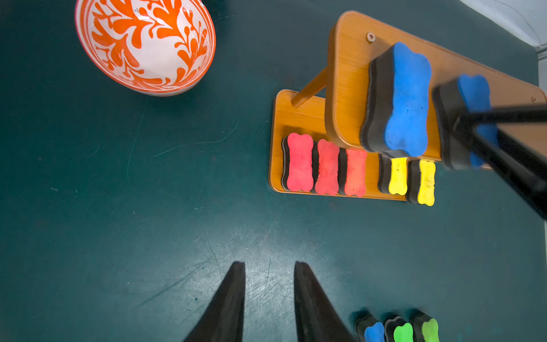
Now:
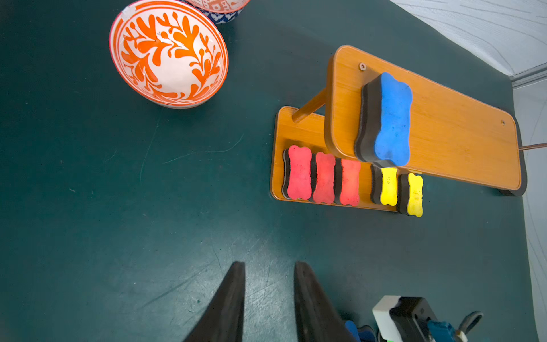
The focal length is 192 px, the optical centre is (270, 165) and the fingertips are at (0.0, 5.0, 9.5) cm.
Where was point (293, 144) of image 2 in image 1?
[293, 132]
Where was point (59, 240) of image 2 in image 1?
[44, 243]
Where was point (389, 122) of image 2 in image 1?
[402, 104]
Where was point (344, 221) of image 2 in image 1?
[349, 212]
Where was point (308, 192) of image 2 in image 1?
[310, 183]
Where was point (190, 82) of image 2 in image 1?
[176, 66]
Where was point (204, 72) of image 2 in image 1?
[191, 54]
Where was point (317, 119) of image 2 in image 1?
[319, 103]
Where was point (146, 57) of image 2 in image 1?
[124, 38]
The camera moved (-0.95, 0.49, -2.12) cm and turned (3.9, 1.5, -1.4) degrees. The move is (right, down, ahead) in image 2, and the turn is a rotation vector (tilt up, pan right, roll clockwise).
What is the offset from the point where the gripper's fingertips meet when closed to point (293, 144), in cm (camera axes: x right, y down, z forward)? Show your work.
Same point in image 1: (293, 132)
Lens distortion: small
With the camera's turn undone = (293, 132) rotated by (-3.9, -1.5, 1.4) degrees = (288, 146)
Shift in x = 288 - 293 = -5 px, too small to triangulate
Depth ≈ 29.5 cm
Right of the camera ≈ 3.5 cm
Down from the camera ≈ -3.0 cm
From the fingertips = (right, down, depth) - fingertips = (3.5, -3.0, 29.5) - (0.0, 5.0, 9.5) = (3.5, -8.0, 20.0) cm
Would closing now pinch that exact spot? no
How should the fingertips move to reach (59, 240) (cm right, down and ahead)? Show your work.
Same point in image 1: (44, 243)
Lens distortion: small
With the camera's turn undone = (44, 243) rotated by (-3.9, -1.5, 1.4) degrees = (22, 256)
Shift in x = 22 - 59 = -37 px
Pixels from centre = 22 - 270 = -248 px
Depth = (focal length × move right - pixels from centre × move ahead) / shift = (192 × (-0.95) - (-248) × (-2.12)) / (-37) = (-182.4 - 525.76) / (-37) = -708.16 / (-37) = 19.1 cm
Right of the camera ≈ -21.1 cm
Down from the camera ≈ 7.1 cm
From the fingertips = (right, down, depth) - fingertips = (-21.1, 7.1, 19.1) - (0.0, 5.0, 9.5) = (-21.1, 2.1, 9.6) cm
Would closing now pinch that exact spot? no
